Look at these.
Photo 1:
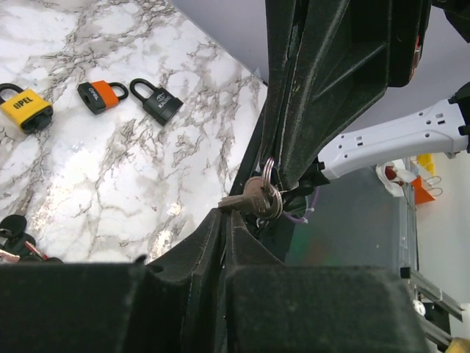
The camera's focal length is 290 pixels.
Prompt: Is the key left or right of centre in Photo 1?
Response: Left

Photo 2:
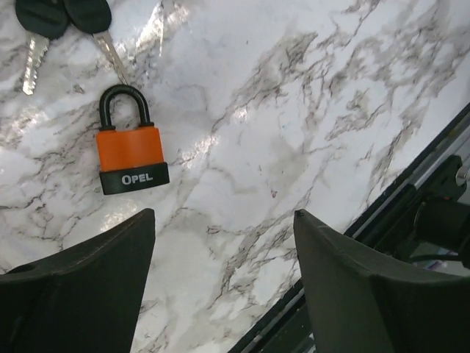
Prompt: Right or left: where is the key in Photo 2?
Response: Left

